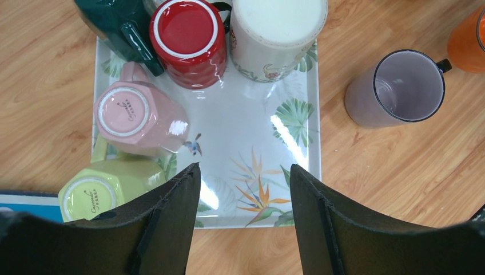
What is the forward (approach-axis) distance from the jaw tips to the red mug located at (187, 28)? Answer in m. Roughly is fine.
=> 0.18 m
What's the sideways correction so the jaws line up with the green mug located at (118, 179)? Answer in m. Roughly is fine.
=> Left 0.12 m
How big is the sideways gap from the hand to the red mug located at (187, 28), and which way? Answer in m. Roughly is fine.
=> Left 0.06 m
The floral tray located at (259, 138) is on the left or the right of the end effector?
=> Right
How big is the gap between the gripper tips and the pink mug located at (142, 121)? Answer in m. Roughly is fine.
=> 0.13 m
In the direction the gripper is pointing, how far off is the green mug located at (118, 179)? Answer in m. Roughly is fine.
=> 0.04 m
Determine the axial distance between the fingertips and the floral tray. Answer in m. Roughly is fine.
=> 0.14 m
